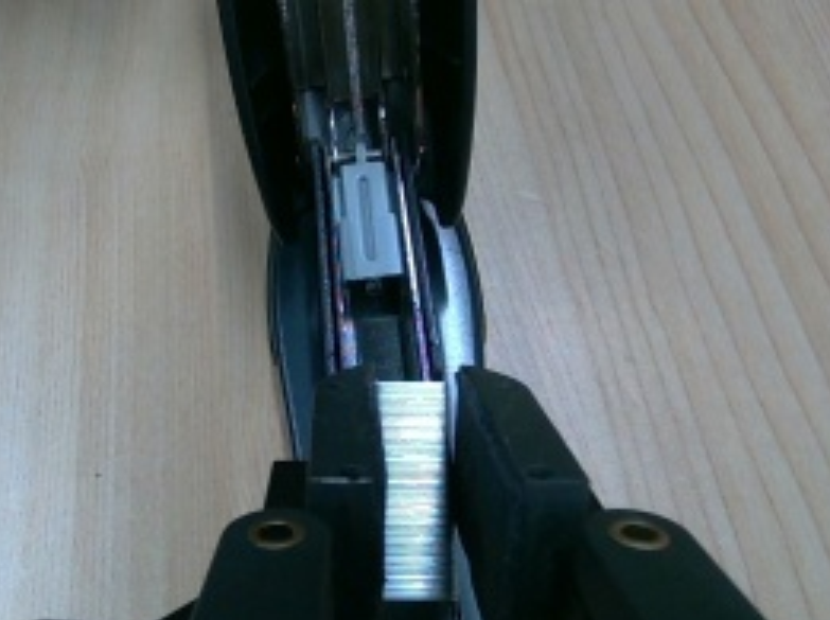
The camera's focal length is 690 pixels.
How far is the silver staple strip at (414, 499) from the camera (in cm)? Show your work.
Physical size ~ 3.2 cm
Opposite edges: (412, 382), (416, 598)
Size in the image = sqrt((416 - 412)**2 + (598 - 382)**2) = 216 px
Distance from the camera = focal length * physical size / size in the image = 690 * 3.2 / 216 = 10.2 cm
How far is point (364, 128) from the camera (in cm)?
15.2
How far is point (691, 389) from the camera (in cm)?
16.9
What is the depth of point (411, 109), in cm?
15.1
